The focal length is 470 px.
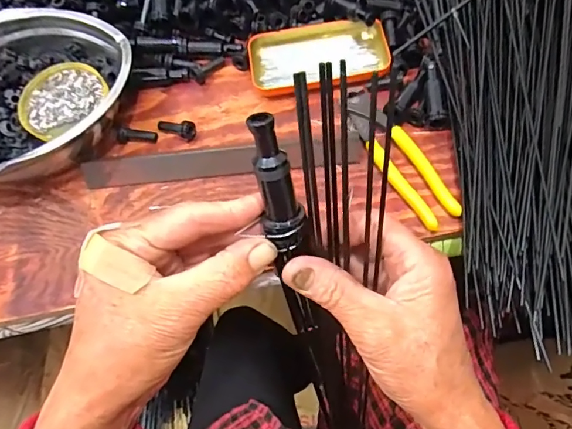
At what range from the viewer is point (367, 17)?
47.4cm

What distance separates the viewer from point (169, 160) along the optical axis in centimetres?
46.5

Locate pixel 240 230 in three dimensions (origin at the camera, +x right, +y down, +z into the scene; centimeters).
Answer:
(-2.4, 0.8, 25.7)

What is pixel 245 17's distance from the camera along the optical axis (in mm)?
536

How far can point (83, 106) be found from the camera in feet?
1.590

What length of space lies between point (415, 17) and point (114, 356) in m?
0.445

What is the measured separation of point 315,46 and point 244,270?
0.343 metres

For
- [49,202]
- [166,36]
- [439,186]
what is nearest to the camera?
[439,186]

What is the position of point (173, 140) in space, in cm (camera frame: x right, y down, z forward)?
(-11.3, -7.5, 49.2)

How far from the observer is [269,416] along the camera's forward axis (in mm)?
529

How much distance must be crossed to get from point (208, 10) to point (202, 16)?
0.037ft

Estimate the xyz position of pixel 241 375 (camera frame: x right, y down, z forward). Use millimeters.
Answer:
(-53, 200, 587)

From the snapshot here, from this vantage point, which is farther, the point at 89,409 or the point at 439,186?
the point at 439,186

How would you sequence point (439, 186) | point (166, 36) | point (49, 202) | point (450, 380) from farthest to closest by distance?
point (166, 36), point (49, 202), point (439, 186), point (450, 380)

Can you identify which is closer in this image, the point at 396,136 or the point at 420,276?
the point at 420,276

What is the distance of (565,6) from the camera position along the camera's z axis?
43.1 centimetres

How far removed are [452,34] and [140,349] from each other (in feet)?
1.388

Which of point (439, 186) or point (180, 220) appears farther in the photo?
point (439, 186)

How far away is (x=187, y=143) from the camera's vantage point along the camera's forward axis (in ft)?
1.601

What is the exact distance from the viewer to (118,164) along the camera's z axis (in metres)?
0.475

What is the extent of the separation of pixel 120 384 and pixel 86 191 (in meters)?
0.301

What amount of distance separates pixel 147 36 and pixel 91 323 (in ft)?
1.278

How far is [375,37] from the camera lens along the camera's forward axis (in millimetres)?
502
